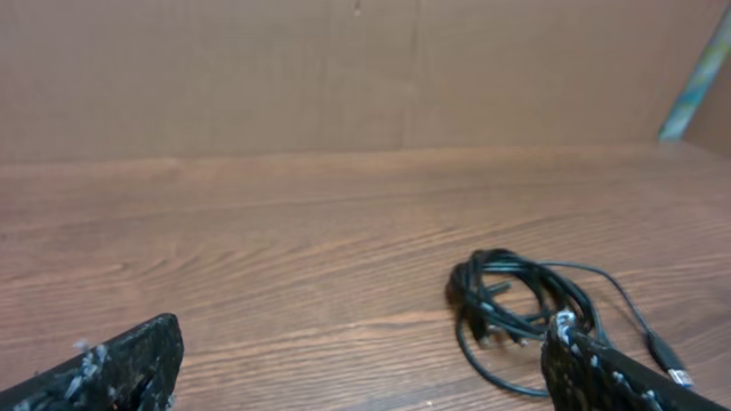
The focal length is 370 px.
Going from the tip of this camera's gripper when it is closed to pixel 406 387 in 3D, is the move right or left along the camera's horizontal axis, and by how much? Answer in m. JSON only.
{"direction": "right", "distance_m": 0.030}

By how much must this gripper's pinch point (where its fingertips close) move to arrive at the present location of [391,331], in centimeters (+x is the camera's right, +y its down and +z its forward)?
(2.2, 7.4, 22.4)

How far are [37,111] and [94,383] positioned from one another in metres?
0.595

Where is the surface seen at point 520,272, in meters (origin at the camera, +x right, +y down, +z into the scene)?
(0.162, 0.069, 0.390)

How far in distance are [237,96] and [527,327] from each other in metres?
0.491

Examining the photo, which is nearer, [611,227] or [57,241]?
[57,241]

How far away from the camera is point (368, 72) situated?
0.601m

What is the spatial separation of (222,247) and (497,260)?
29.4cm

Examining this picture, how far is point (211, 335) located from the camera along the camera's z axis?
0.981ft

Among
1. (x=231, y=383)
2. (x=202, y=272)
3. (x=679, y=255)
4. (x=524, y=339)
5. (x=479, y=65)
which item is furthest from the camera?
(x=479, y=65)

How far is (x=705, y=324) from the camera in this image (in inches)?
14.22

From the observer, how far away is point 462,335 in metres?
0.319

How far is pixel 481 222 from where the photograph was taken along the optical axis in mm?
489

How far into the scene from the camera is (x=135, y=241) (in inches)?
15.34

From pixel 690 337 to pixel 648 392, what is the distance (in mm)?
394

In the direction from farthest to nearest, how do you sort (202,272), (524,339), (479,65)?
1. (479,65)
2. (202,272)
3. (524,339)

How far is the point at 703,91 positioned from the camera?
868 mm

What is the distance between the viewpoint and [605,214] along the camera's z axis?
54.0cm

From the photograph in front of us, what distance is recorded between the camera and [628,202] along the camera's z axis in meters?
0.577

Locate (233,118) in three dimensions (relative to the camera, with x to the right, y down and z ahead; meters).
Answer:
(-0.205, -0.136, 0.571)

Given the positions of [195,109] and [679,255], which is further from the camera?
[195,109]

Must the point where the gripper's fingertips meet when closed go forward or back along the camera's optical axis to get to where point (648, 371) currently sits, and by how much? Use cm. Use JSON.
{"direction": "back", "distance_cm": 2.8}

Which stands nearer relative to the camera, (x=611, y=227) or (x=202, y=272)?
(x=202, y=272)

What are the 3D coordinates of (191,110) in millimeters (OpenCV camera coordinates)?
(-259, -142, 545)

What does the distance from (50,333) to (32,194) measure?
25.2 cm

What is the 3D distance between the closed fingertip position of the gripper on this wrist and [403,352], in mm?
226

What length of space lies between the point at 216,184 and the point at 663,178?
2.542ft
